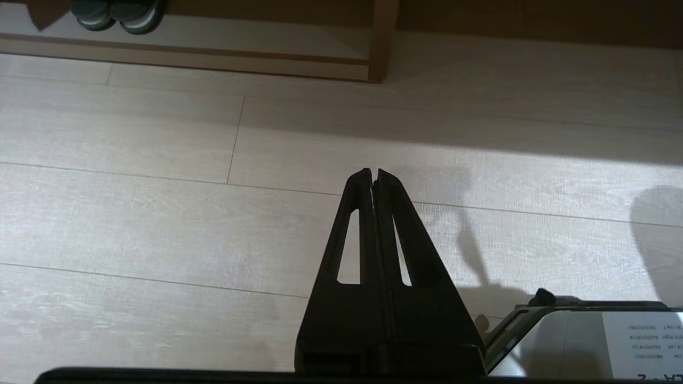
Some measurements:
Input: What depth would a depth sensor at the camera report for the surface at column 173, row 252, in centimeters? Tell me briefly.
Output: Roughly 66.3 cm.
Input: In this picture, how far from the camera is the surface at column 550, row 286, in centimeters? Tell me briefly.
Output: The camera is 62.6 cm from the surface at column 550, row 286.
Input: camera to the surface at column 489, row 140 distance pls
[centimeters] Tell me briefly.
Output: Its depth is about 69.8 cm.
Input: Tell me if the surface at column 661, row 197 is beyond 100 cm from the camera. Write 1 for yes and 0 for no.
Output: 0
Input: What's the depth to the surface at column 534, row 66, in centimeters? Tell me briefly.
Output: The depth is 73.4 cm.
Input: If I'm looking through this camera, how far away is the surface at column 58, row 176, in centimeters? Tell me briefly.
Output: The camera is 70.6 cm from the surface at column 58, row 176.
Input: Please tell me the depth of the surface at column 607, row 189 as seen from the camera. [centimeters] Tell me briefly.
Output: The depth is 66.6 cm.
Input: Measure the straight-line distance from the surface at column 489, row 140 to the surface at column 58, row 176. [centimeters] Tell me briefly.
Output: Around 88.1 cm.
